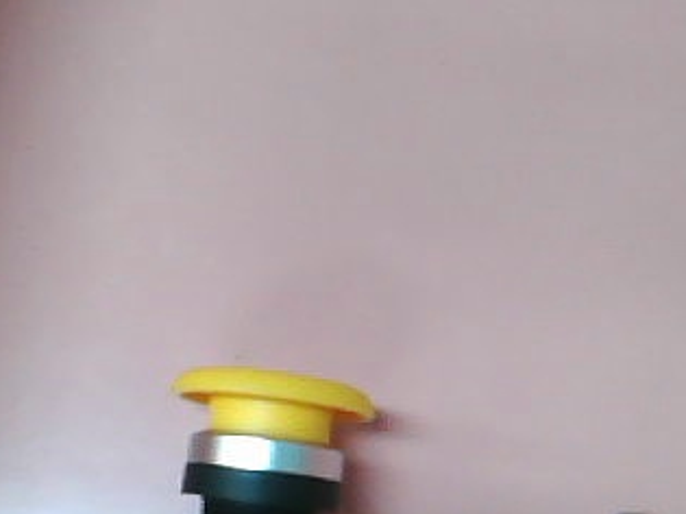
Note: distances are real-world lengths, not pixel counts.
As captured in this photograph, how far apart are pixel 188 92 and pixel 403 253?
6.1 centimetres

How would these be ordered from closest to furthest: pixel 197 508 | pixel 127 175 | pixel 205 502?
pixel 205 502, pixel 197 508, pixel 127 175

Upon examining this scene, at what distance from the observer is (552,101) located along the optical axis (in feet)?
0.80

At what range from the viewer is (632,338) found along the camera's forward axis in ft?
0.74

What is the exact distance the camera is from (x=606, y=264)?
0.23 metres

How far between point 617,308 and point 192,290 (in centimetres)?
8.9

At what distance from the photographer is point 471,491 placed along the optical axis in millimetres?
216

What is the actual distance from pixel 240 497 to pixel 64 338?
60 mm

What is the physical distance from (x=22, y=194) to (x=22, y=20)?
0.142ft

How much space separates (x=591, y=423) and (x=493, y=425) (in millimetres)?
19

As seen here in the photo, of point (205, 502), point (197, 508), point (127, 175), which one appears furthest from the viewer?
point (127, 175)

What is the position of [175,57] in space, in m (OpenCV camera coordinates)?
(-0.038, -0.045, 0.245)

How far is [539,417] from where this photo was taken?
221mm

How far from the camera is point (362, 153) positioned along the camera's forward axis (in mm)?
239

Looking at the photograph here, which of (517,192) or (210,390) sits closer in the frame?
(210,390)

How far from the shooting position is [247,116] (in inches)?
9.48

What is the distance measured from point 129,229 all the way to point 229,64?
4.5 cm

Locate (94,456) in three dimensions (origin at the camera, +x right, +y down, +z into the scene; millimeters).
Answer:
(-51, 41, 215)

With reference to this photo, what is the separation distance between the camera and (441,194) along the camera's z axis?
0.774 ft

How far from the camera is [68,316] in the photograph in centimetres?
22.4

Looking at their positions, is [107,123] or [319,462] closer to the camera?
[319,462]

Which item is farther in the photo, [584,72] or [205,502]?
[584,72]

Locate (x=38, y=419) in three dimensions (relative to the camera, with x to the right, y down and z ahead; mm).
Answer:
(-63, 34, 217)
